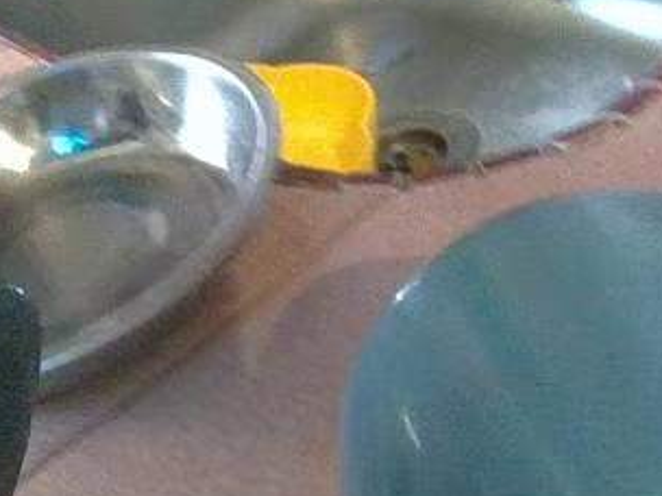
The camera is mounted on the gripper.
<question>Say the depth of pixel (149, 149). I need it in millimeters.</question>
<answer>287</answer>
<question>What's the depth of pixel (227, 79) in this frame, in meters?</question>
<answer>0.261</answer>
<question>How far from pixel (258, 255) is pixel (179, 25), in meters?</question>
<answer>0.401</answer>
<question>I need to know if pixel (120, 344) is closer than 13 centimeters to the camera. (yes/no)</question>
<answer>No.</answer>
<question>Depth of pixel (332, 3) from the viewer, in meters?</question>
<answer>0.655</answer>
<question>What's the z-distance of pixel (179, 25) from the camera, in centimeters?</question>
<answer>60.6</answer>
